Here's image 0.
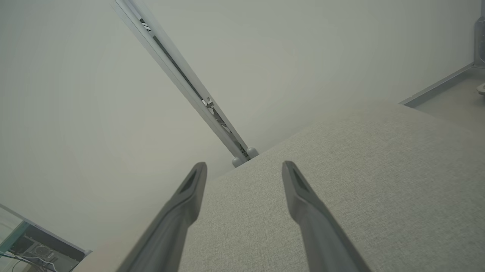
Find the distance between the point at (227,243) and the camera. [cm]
Roughly 30 centimetres from the viewpoint.
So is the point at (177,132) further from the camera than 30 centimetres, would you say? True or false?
True
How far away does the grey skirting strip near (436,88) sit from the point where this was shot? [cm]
It's about 70 centimetres away.
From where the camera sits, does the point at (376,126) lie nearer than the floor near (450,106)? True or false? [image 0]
True
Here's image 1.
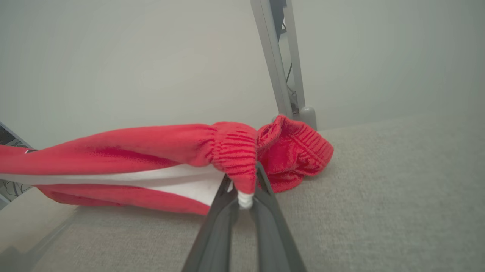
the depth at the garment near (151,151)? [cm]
11 centimetres from the camera.
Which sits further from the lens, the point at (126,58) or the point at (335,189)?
The point at (126,58) sits farther back.
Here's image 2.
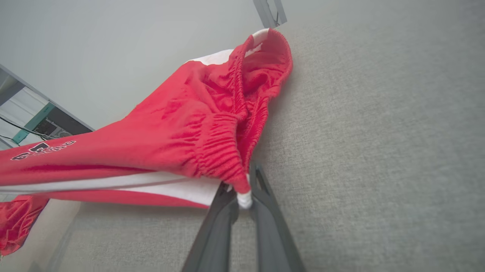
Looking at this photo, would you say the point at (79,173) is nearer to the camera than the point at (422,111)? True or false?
False
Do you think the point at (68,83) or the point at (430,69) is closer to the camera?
The point at (430,69), I think.
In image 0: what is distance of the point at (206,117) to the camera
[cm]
69 centimetres or so.
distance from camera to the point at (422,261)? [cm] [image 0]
About 16 centimetres from the camera.
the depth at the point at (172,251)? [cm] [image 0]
Roughly 6 centimetres.
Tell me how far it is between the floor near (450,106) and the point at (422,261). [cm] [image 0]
Looks like 83 centimetres.
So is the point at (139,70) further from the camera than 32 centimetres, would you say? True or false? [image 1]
True
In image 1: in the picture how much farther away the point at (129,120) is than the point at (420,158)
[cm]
44 centimetres farther.
